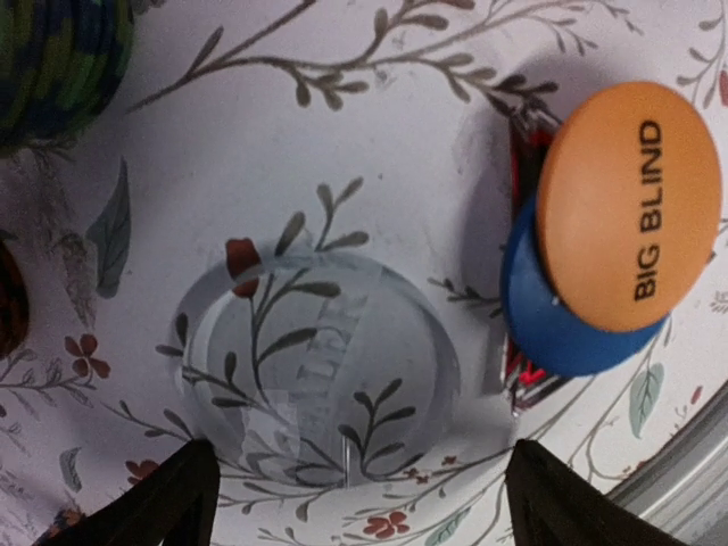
1. Should the operator aim the camera further right or left to push the orange button at column 628, row 213 out of the frame sooner?
left
2. From the camera's view, which way would the orange button at column 628, row 213 have to be slid to move it away from the gripper, right or left?
right
